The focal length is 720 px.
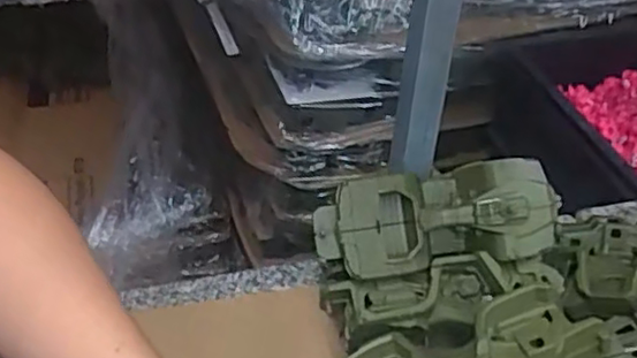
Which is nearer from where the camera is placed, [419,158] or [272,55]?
[419,158]

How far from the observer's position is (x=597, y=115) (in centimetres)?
108.8

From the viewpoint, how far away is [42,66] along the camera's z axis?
6.629ft

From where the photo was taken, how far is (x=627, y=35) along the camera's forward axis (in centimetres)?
118.1

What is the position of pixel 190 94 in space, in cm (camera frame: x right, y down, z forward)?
(-30.0, -19.7, 167.4)

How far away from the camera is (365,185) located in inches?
21.77

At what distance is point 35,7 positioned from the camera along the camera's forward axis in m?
2.15

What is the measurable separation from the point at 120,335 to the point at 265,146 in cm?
92.0

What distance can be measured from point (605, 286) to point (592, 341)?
0.13m

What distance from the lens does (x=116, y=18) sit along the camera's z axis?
80.84 inches

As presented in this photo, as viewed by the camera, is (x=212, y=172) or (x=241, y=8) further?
(x=212, y=172)

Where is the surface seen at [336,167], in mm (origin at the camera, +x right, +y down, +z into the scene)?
(30, -19, 1209)

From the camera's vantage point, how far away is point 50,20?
212.0 centimetres

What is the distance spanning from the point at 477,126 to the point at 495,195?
2.316 ft

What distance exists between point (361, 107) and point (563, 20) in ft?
1.16

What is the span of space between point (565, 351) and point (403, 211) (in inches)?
6.15

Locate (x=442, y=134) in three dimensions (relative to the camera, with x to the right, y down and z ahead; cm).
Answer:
(21.8, -7.9, 128.1)

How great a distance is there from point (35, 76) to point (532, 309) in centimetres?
178.1

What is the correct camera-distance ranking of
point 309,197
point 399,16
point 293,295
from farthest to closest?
point 309,197
point 399,16
point 293,295

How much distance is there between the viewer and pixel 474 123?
124.6 centimetres

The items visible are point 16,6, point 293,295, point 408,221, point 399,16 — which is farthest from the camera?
point 16,6

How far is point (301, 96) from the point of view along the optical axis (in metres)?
1.17

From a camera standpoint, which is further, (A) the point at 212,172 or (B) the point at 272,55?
(A) the point at 212,172
